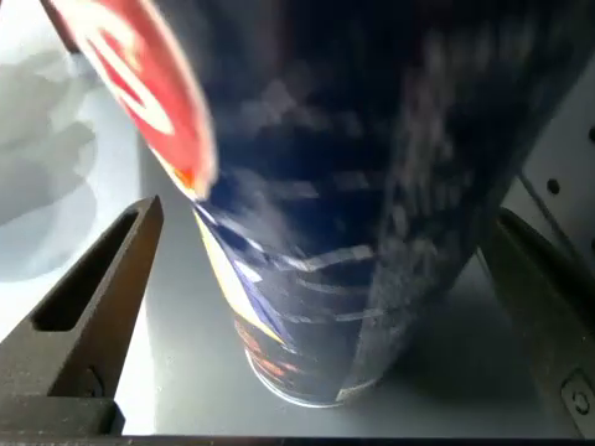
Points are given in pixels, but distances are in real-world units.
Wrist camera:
What's the straight distance from the point at (512,229) over to the point at (589,238)? No need to be exact. Don't use digits.
Five centimetres

Along the viewing direction, how far away is the point at (512,229)? No need to be exact. Don't use digits.
Ten centimetres

Checking: how far is the point at (358,410) from my camera right now? No need to be exact. Don't use digits.
Eighteen centimetres

Ranking the point at (477,387) and the point at (584,393) by distance from the camera, which comes out farther?
The point at (477,387)

What's the as-the-crow-flies distance from the point at (477,387) to the point at (584,393)? No need to be exact. Don't use digits.
Eleven centimetres

Is the point at (589,238) further away from the camera than the point at (517,376)? (Y/N)
N

